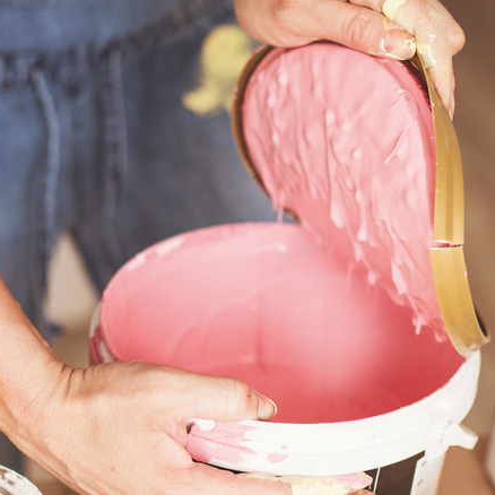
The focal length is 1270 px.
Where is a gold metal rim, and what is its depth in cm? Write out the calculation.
Location: (443, 209)
Edge pixels: (271, 46), (488, 338)
Apparent size = √((488 − 271)² + (338 − 46)²) = 364 px
Real size ≈ 18.4 cm
Distance from the camera = focal length × real size / apparent size = 1270 × 18.4 / 364 = 64.2 cm
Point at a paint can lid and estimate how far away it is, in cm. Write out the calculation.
Location: (365, 171)
Edge pixels: (270, 46), (487, 340)
Apparent size = √((487 − 270)² + (340 − 46)²) = 365 px
Real size ≈ 20.1 cm
Distance from the camera = focal length × real size / apparent size = 1270 × 20.1 / 365 = 69.9 cm
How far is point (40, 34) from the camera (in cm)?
89.0
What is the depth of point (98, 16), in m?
0.910
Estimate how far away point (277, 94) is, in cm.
75.6
